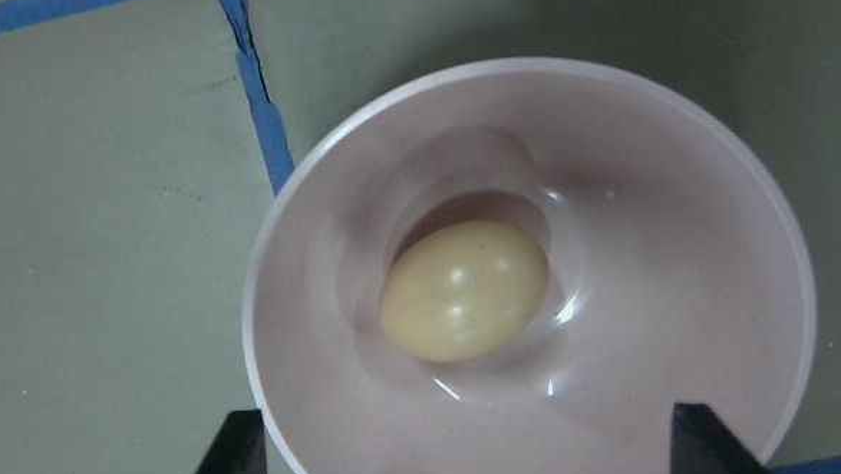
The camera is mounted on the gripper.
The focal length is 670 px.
Query: vertical offset, wrist-cam image, gripper line to the egg
Give it in centimeters.
Result: 2.1 up
Query: In the direction the gripper is pointing, how far off is the egg, in centimeters? Just the number.
Result: 4.9
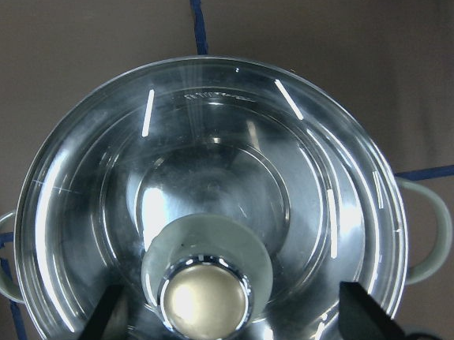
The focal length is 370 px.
Query: vertical offset, wrist-cam image, gripper line to the lid near (237,140)
Give it in centimeters.
Result: 5.8 up
Query: In the direction the gripper is pointing, how far off is the lid near (237,140), in centimeters? Just the number.
Result: 15.6
